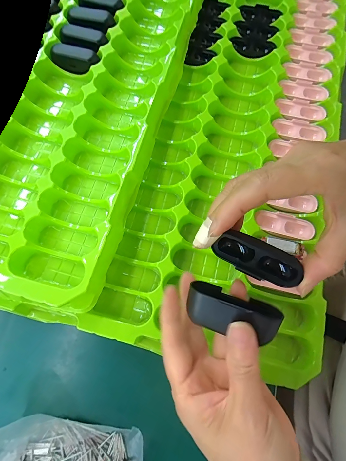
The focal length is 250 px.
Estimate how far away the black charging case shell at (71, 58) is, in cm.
30.7
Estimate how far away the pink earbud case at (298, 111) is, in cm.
31.7
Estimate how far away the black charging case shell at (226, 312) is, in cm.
17.3
